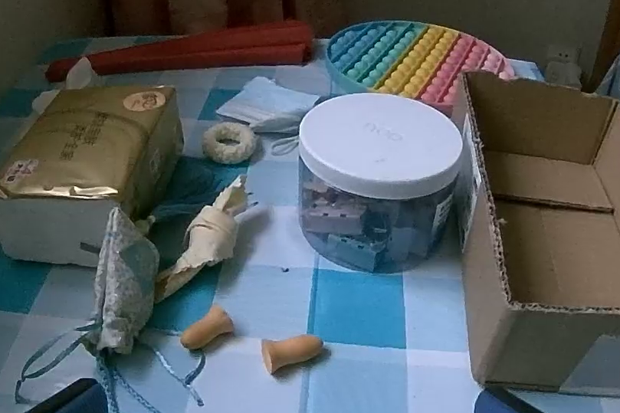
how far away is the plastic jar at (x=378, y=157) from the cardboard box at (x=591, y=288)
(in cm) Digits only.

16.0

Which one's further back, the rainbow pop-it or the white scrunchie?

rainbow pop-it

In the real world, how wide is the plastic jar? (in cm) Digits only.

8.7

